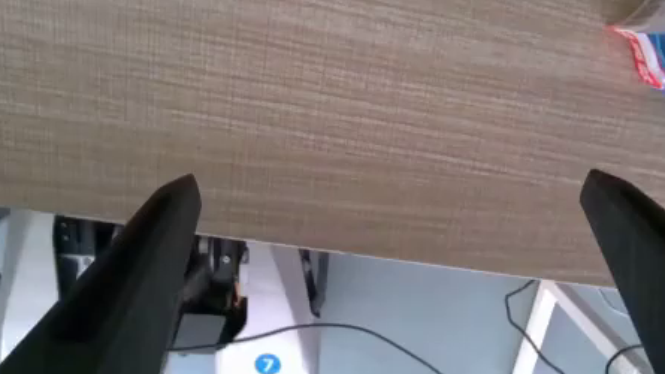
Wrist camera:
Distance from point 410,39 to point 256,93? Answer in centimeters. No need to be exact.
They're about 8 cm apart.
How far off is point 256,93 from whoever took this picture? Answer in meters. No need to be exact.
Close to 0.24 m.
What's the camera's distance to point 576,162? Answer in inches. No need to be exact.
Roughly 10 in from the viewpoint.
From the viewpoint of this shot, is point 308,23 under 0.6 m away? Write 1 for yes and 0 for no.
1
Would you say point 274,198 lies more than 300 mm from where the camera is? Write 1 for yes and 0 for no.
0
